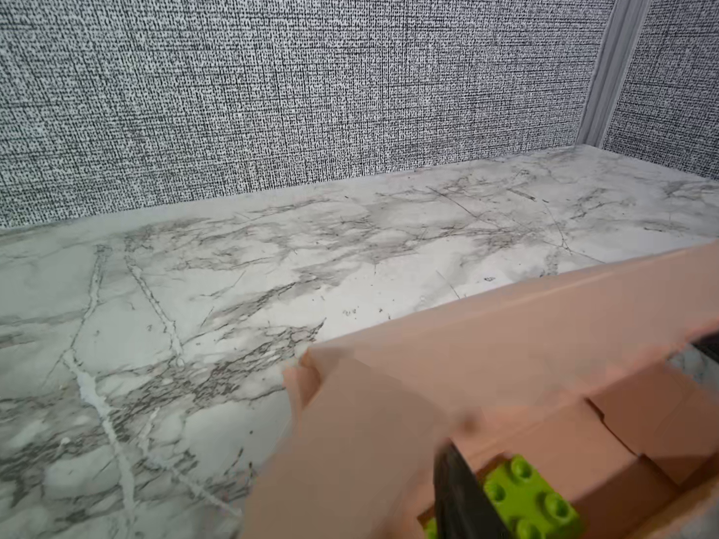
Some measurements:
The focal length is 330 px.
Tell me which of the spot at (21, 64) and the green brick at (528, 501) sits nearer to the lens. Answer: the green brick at (528, 501)
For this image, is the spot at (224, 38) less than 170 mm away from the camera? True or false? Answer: false
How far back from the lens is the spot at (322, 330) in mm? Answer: approximately 232 mm
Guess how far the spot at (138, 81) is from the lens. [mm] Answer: approximately 397 mm
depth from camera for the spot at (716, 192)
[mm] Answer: approximately 415 mm
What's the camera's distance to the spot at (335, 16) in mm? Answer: approximately 435 mm
